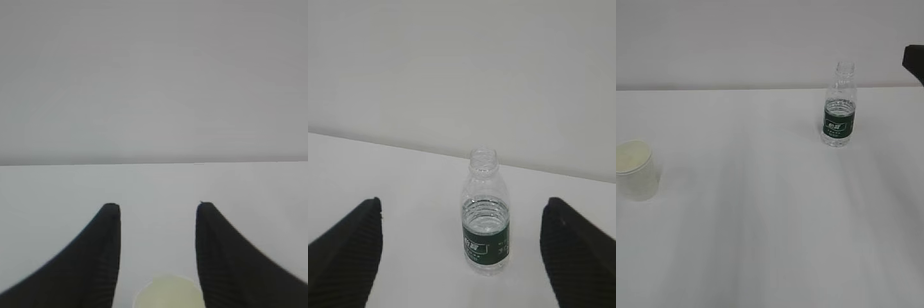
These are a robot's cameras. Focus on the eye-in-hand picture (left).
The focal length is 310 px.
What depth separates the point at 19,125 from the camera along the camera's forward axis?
533 mm

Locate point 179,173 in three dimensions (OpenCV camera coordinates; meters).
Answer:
(0.046, 0.034, 0.572)

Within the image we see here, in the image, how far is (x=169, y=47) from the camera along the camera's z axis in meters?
0.480

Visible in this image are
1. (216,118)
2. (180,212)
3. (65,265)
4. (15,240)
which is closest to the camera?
(65,265)

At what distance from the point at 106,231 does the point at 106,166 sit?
47.5 cm

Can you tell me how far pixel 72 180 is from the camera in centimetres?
52.3

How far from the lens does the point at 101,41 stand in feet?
1.514

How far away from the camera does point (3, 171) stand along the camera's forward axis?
0.528 meters

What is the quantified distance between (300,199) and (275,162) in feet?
0.370

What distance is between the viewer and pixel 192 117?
22.23 inches

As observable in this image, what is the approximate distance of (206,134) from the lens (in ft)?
1.943

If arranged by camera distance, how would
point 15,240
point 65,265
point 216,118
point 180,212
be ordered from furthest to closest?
1. point 216,118
2. point 180,212
3. point 15,240
4. point 65,265

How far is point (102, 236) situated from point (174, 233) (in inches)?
14.46

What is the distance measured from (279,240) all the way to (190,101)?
0.259 metres

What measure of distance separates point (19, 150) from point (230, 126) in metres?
0.383

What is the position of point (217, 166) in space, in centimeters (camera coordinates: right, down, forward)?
(12.1, 2.5, 60.0)

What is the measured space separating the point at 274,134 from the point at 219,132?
0.111 m

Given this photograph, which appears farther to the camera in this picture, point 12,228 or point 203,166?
point 203,166

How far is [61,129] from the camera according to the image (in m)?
0.547

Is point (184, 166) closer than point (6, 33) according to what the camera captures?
No

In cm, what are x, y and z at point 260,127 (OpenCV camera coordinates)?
(20.1, -5.1, 59.8)

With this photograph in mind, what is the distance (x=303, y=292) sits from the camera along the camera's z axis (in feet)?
0.219

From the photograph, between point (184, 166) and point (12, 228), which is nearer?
point (12, 228)
